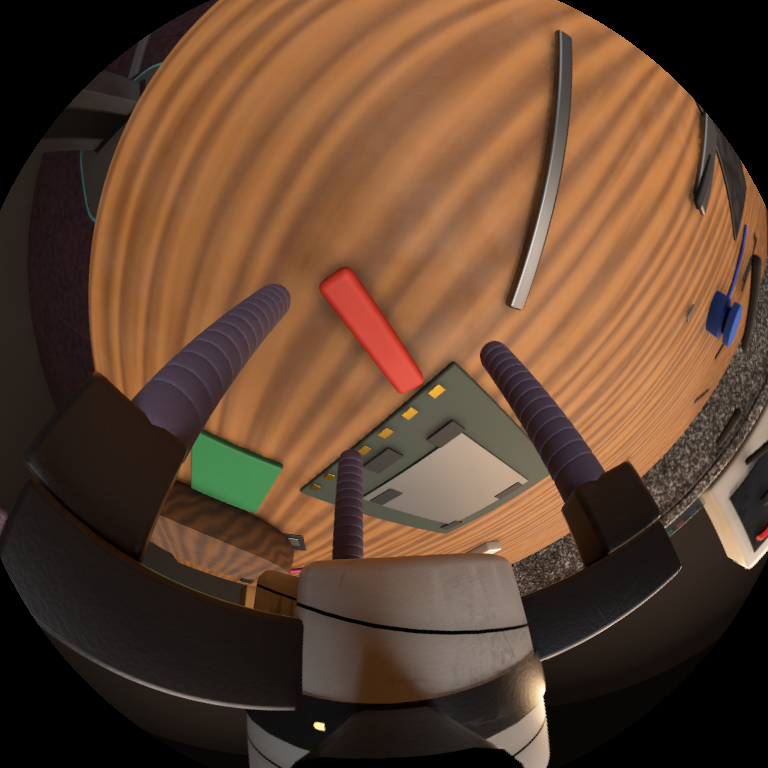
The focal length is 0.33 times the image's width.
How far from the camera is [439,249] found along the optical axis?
0.438ft

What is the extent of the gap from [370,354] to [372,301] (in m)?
0.034

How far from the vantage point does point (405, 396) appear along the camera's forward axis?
0.197 metres

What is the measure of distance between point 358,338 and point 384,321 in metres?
0.019

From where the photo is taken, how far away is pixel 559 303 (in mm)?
157

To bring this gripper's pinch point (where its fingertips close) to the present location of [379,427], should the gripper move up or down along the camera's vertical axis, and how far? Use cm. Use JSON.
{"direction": "down", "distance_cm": 4.1}

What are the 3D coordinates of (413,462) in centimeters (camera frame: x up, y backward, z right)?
(-7.7, -23.9, 2.9)

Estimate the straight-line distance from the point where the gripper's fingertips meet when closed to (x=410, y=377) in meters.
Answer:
0.037

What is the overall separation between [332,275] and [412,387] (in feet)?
0.298

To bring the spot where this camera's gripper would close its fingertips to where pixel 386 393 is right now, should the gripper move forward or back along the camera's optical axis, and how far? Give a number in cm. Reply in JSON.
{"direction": "forward", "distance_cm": 5.3}

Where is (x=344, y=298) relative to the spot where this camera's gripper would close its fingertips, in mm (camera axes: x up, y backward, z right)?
(43, 7, -17)

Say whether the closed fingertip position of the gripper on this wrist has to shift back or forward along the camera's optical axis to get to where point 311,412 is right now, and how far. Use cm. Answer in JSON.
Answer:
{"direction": "forward", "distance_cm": 5.8}

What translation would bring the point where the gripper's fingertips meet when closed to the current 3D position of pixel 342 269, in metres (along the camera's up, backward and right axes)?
(0.057, 0.014, -0.017)

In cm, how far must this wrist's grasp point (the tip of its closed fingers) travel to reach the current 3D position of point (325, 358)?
4.8

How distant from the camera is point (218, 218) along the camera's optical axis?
0.106 metres

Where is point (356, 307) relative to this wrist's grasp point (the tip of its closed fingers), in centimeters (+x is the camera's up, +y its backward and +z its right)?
(3.8, 0.3, -1.0)

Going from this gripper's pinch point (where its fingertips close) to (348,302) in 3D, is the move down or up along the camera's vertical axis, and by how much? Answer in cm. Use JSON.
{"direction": "up", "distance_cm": 4.1}

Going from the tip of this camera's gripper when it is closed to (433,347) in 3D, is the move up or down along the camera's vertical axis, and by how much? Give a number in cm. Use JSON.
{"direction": "up", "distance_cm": 2.1}

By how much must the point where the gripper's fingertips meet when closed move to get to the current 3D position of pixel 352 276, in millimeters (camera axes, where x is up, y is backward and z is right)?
(54, 12, -12)

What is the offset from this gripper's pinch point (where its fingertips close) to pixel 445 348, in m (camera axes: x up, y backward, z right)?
(0.020, -0.034, 0.048)
